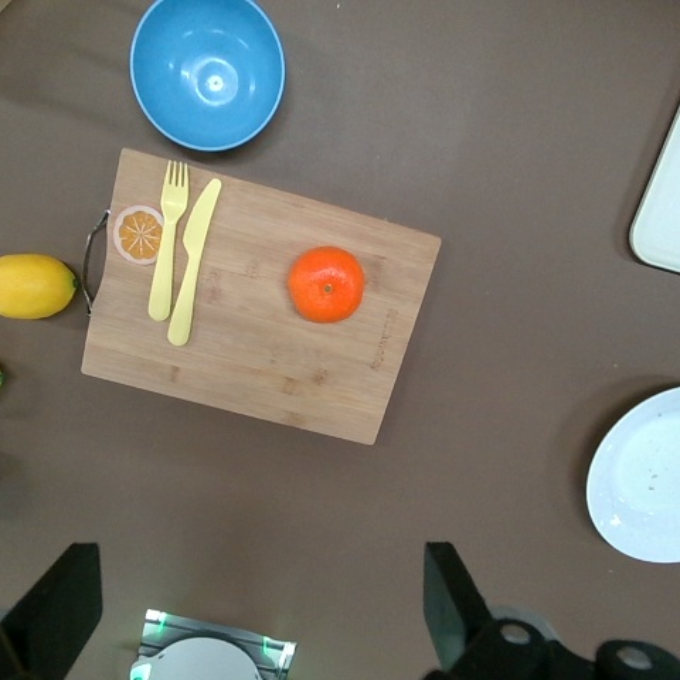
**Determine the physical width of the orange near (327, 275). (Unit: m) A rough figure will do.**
~0.07m

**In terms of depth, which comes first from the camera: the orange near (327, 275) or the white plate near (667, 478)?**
the orange

